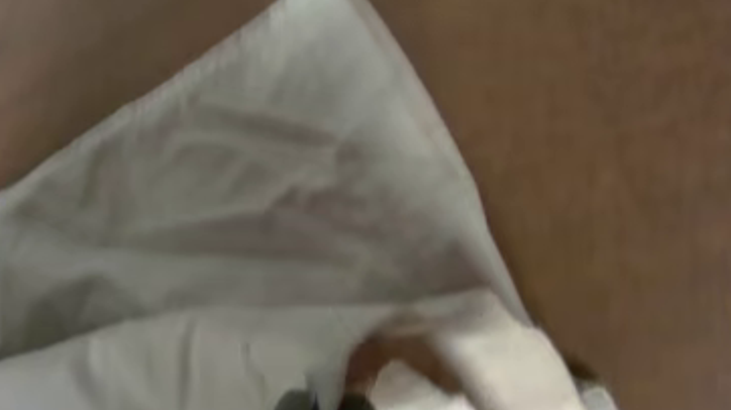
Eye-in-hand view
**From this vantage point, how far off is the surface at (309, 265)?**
278 mm

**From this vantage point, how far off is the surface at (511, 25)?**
247 mm

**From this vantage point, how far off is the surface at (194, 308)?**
291 mm

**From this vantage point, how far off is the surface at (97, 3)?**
343 mm

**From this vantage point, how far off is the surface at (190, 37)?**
314 mm

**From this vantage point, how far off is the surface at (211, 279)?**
296 mm

